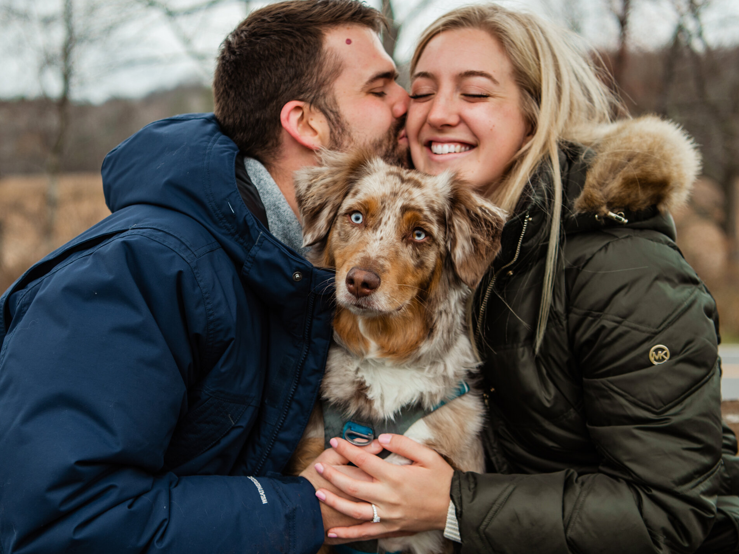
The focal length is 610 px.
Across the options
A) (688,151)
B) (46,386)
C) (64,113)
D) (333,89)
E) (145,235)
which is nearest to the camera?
(46,386)

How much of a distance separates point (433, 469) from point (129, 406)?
1.20 metres

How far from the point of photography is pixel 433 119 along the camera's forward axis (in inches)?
114

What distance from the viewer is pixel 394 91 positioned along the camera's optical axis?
3.15m

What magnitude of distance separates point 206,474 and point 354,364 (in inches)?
32.5

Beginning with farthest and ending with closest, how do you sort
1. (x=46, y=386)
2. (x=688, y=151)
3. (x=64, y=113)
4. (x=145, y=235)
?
(x=64, y=113) → (x=688, y=151) → (x=145, y=235) → (x=46, y=386)

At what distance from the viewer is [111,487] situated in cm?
180

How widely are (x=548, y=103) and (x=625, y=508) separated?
1721mm

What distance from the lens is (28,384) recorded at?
173cm

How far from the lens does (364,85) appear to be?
3016 millimetres

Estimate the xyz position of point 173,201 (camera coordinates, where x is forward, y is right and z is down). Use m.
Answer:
(2.28, -0.74, -0.29)

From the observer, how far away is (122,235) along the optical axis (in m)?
2.07

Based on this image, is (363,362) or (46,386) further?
(363,362)

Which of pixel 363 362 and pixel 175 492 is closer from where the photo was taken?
pixel 175 492

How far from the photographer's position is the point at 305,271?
2.36 meters

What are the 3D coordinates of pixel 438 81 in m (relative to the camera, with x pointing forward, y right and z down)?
(2.95, 0.33, -0.94)

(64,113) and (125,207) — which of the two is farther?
(64,113)

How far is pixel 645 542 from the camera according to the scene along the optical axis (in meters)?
2.21

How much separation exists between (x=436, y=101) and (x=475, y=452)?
1620 mm

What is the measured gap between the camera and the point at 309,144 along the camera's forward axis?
2.96m

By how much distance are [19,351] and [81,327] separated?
18cm

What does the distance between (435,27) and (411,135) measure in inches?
21.9

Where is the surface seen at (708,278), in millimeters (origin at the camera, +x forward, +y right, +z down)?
(13247, 7163, 28)
